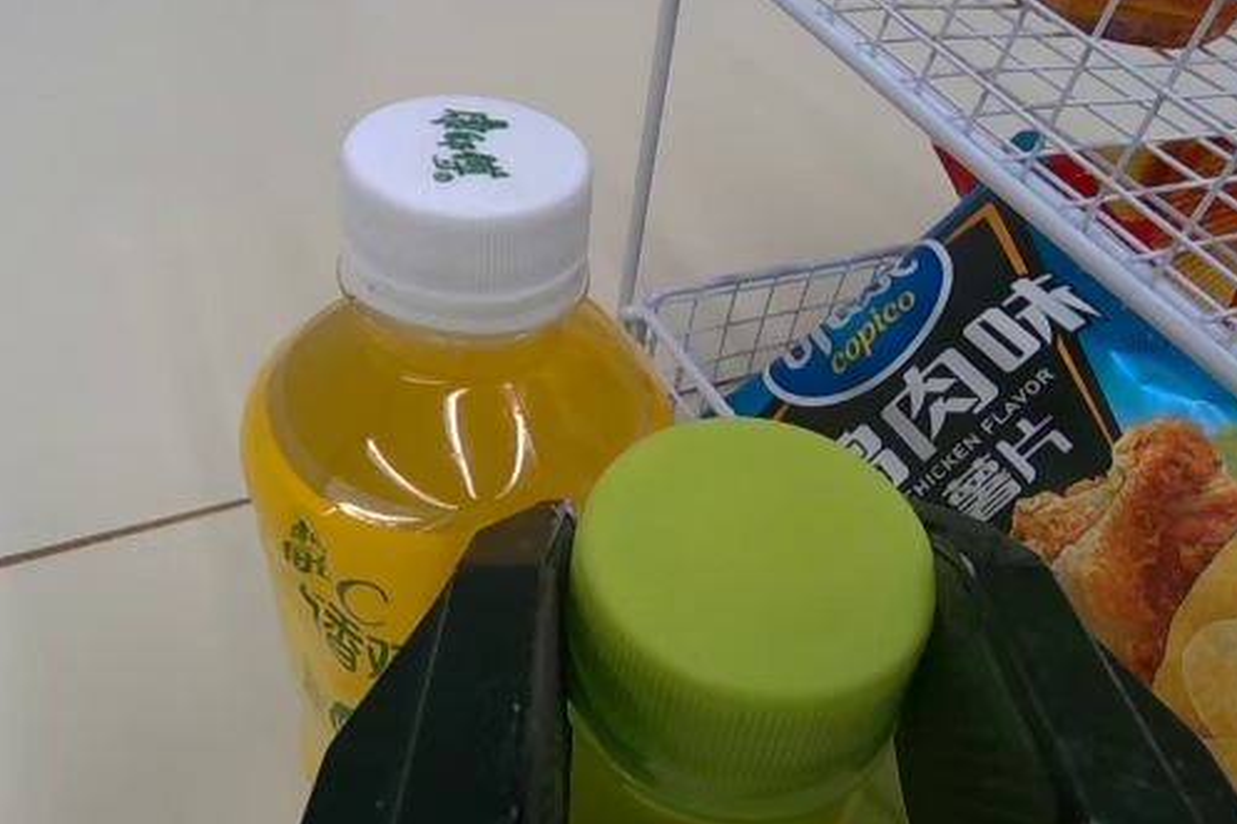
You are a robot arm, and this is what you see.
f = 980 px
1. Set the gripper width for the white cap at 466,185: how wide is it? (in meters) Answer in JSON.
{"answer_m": 0.027}
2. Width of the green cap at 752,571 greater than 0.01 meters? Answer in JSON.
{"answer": true}
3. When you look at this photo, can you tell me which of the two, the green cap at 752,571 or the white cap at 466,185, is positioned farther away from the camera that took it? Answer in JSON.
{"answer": "white cap"}
